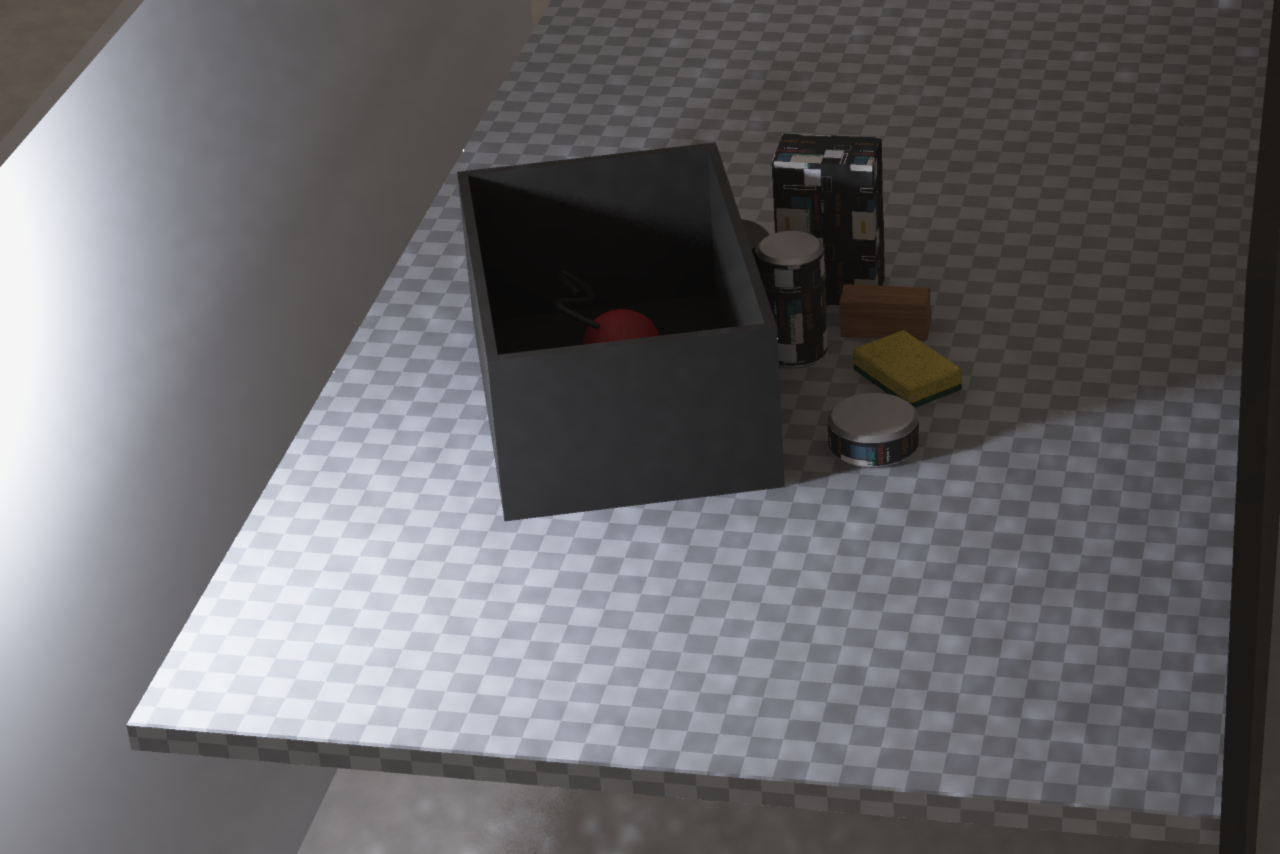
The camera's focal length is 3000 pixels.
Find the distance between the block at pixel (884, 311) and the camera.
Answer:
296cm
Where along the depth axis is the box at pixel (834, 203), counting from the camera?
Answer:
298cm
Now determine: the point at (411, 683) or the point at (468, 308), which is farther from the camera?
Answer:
the point at (468, 308)
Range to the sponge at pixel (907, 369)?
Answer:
288cm
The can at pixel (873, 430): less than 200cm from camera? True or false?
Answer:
false
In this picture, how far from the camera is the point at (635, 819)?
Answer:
343cm
